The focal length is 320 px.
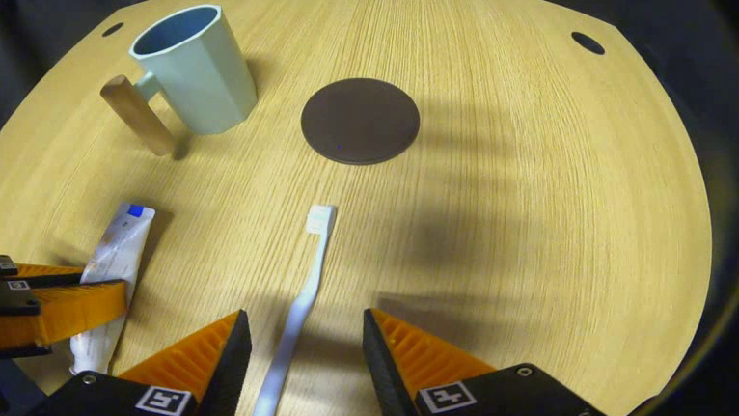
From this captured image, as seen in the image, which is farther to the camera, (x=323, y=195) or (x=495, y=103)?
(x=495, y=103)

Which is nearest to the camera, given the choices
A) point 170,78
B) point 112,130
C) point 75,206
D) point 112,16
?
point 170,78

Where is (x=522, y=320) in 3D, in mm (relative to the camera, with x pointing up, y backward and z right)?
(-77, -158, 95)

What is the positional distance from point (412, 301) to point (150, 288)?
166mm

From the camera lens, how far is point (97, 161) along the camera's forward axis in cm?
20.1

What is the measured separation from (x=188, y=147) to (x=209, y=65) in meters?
0.081

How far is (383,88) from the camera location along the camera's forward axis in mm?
227

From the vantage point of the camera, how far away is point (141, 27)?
12.14 inches

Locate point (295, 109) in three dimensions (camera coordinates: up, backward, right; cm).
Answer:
(8.5, -22.1, -5.4)

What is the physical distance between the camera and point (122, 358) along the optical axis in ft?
0.445

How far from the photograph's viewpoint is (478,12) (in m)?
0.290

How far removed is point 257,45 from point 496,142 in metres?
0.251

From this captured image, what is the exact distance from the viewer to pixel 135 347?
141mm

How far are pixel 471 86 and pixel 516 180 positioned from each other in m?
0.099

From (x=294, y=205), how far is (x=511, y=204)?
0.140 meters

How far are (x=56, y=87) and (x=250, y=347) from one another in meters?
0.545

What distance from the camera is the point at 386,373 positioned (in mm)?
98

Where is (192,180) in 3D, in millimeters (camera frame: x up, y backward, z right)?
(21, -195, -126)

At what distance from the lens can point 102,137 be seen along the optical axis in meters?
0.213

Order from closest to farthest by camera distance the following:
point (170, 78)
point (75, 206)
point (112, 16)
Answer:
point (170, 78) < point (75, 206) < point (112, 16)

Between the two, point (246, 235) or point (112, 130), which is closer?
point (246, 235)

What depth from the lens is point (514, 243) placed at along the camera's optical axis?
178 mm
